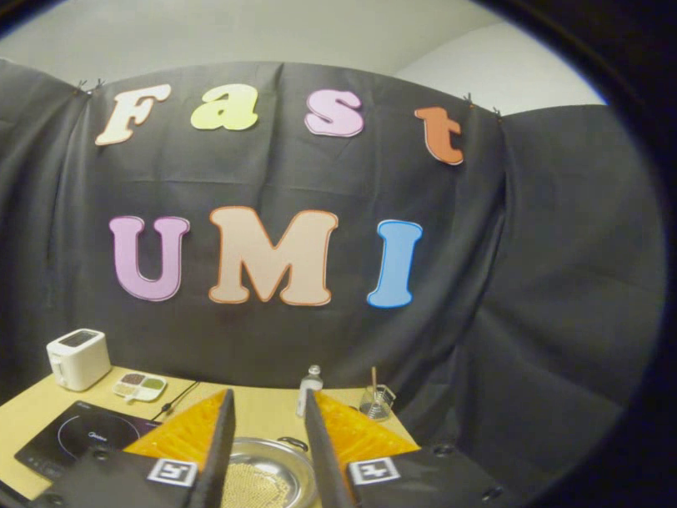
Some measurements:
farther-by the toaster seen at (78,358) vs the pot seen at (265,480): 6.9 cm
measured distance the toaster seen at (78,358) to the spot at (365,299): 93.0 cm
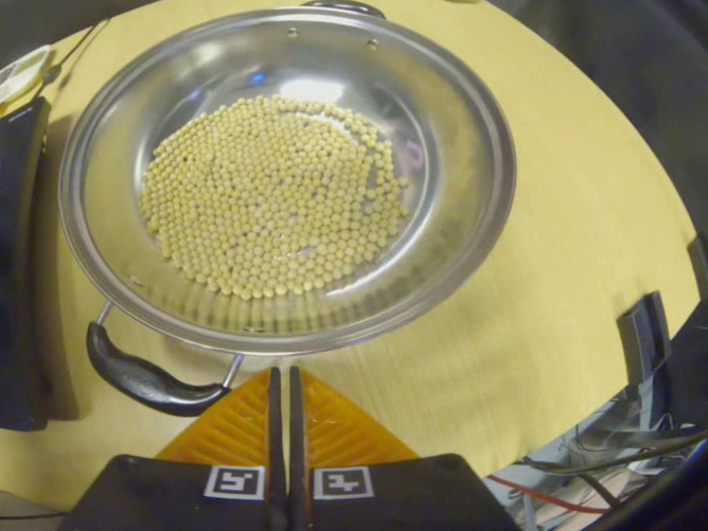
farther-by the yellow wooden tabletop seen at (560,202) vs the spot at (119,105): 7.7 cm
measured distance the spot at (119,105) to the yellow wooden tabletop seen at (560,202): 35.9 cm
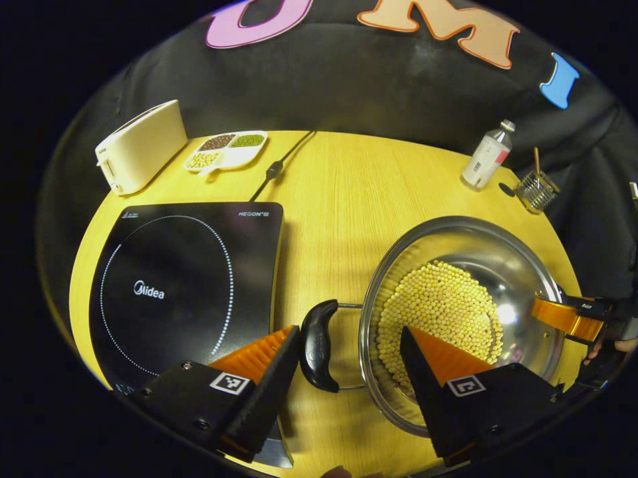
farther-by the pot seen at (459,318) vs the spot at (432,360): 9.6 cm
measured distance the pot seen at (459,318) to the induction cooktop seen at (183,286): 28.7 cm
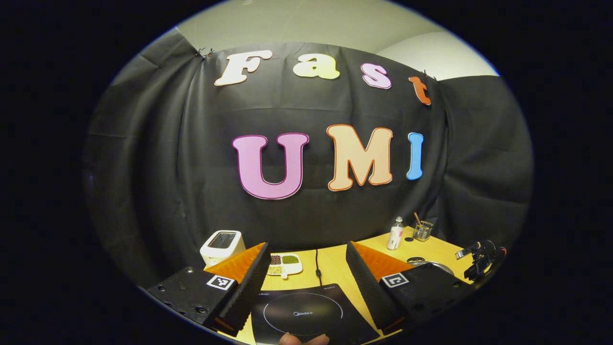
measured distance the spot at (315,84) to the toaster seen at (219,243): 80.9 cm
